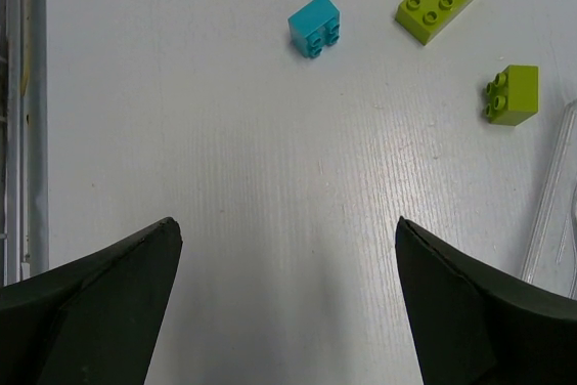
Input: Teleop here, how wide is the shorter lime green brick at x=512, y=93 so I can set the jaws? Use a full sentence.
Output: The estimated width of the shorter lime green brick at x=512, y=93 is 3.4 centimeters.
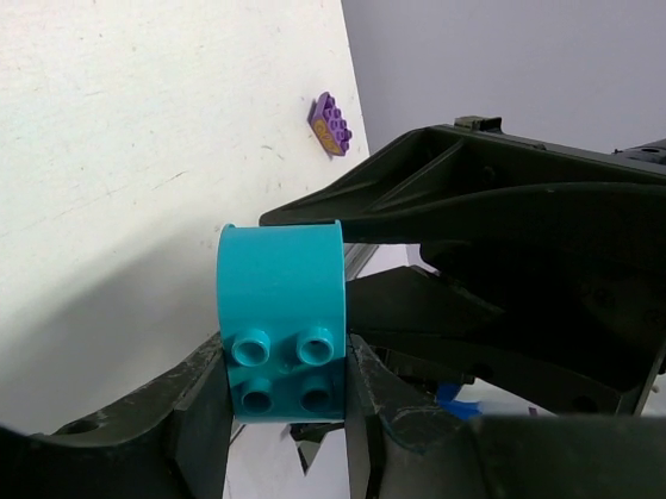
Input: Teleop here, how wide is the cyan-blue two-by-four studded brick at x=282, y=318 so I can set the jaws? Use a full sentence.
Output: The estimated width of the cyan-blue two-by-four studded brick at x=282, y=318 is 3.3 centimeters.
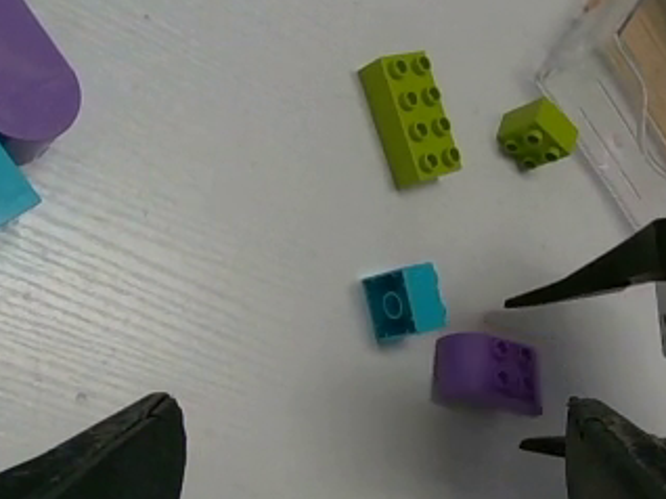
Input: Teleop here, how wide is the purple brick at x=489, y=372 so I can set the jaws? Use a full sentence.
Output: The estimated width of the purple brick at x=489, y=372 is 3.3 centimeters.
